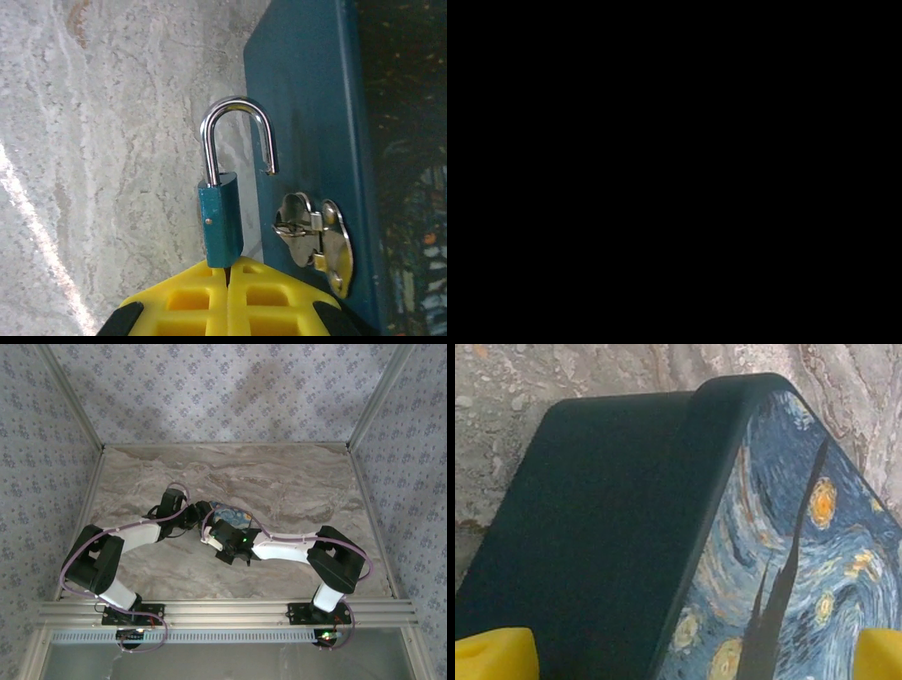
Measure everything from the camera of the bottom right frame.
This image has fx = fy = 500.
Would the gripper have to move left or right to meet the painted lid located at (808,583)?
Right, judging by the image.
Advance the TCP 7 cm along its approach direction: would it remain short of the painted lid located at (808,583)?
No
